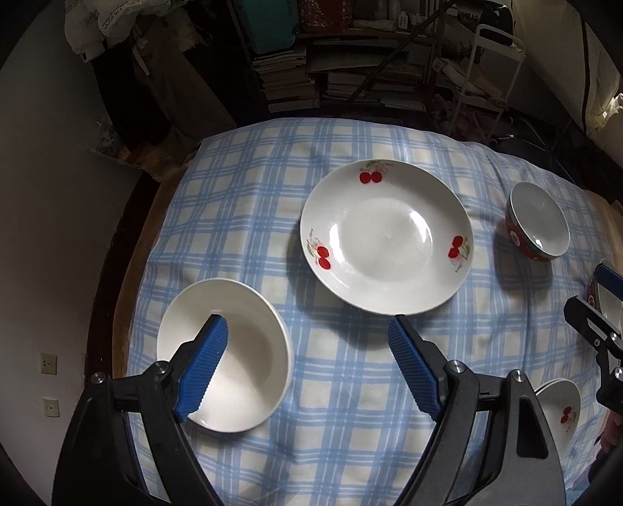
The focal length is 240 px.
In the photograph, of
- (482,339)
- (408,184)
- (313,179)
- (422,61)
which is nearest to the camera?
(482,339)

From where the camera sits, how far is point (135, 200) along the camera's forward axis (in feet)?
2.918

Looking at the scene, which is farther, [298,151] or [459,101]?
[459,101]

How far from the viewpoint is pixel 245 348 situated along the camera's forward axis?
0.746 feet

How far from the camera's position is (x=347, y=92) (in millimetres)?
757

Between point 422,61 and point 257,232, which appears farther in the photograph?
point 422,61

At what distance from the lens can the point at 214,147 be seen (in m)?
0.379

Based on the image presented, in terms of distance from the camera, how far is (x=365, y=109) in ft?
2.753

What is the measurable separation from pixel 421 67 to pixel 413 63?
0.118ft

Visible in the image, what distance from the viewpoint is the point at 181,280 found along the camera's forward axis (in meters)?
0.279

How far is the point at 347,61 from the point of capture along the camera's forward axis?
2.149ft

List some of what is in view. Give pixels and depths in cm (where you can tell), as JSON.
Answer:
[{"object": "red bowl", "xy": [537, 221]}, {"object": "cherry-pattern plate", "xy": [386, 237], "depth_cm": 25.6}, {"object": "plain white bowl", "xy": [241, 389], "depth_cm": 20.7}]

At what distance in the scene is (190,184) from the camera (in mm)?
350

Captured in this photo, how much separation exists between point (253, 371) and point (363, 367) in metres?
0.110

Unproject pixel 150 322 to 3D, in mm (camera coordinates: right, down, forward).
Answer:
(-216, 94, 267)

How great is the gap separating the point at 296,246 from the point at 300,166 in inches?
4.71

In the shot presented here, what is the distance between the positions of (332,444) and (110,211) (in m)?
1.117

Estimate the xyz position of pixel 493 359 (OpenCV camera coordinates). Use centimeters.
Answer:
(20.2, 11.7, 18.6)
